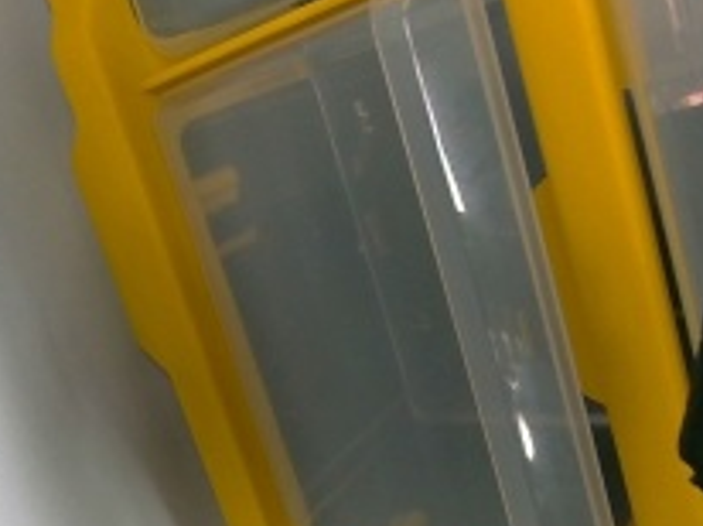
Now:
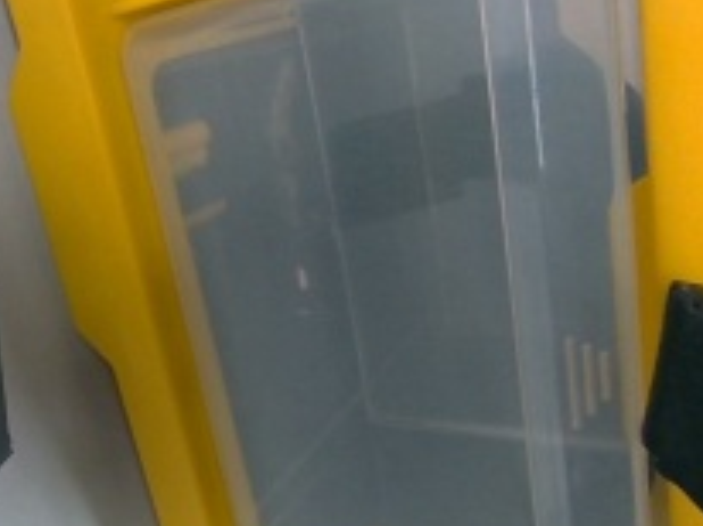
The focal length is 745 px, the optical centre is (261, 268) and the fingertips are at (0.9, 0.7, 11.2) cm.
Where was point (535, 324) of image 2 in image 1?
[467, 315]
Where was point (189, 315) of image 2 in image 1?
[228, 328]
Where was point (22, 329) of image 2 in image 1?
[99, 348]
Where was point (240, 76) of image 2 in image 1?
[253, 126]
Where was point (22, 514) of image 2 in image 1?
[103, 504]
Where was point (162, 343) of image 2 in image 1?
[205, 351]
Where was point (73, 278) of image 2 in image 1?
[131, 303]
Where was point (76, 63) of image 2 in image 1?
[117, 131]
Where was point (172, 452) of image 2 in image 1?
[224, 448]
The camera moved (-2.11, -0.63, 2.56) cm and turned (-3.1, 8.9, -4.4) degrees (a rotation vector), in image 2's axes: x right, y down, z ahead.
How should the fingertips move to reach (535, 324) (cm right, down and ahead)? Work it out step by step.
Same point in image 1: (467, 315)
Lens distortion: small
Corrected for the turn = (467, 315) rotated by (3.1, -8.9, 4.4) degrees = (344, 285)
Parallax in x = 344 - 535 = -191 px
Pixels from centre = 344 - 261 = 83 px
Depth = (focal length * move right - pixels from centre * move ahead) / parallax = (745 * (-2.11) - 83 * 2.56) / (-191) = (-1571.95 - 212.48) / (-191) = -1784.43 / (-191) = 9.3 cm
Right of the camera = (x - centre x) * depth / focal length = (535 - 261) * 9.3 / 745 = 3.4 cm
Down from the camera = (y - centre y) * depth / focal length = (324 - 268) * 9.3 / 745 = 0.7 cm
From the fingertips = (right, down, depth) - fingertips = (3.4, 0.7, 9.3) - (0.9, 0.7, 11.2) = (2.5, 0.0, -1.9) cm
Between the fingers? maybe
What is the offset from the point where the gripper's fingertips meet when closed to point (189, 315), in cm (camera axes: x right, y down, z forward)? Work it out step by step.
Same point in image 1: (228, 328)
Lens distortion: small
Corrected for the turn = (228, 328) rotated by (3.1, -8.9, 4.4) degrees = (108, 281)
Parallax in x = 108 - 189 = -81 px
Pixels from centre = 108 - 261 = -153 px
Depth = (focal length * move right - pixels from centre * move ahead) / parallax = (745 * (-2.11) - (-153) * 2.56) / (-81) = (-1571.95 - (-391.68)) / (-81) = -1180.27 / (-81) = 14.6 cm
Right of the camera = (x - centre x) * depth / focal length = (189 - 261) * 14.6 / 745 = -1.4 cm
Down from the camera = (y - centre y) * depth / focal length = (315 - 268) * 14.6 / 745 = 0.9 cm
From the fingertips = (right, down, depth) - fingertips = (-1.4, 0.9, 14.6) - (0.9, 0.7, 11.2) = (-2.3, 0.2, 3.4) cm
Between the fingers? no
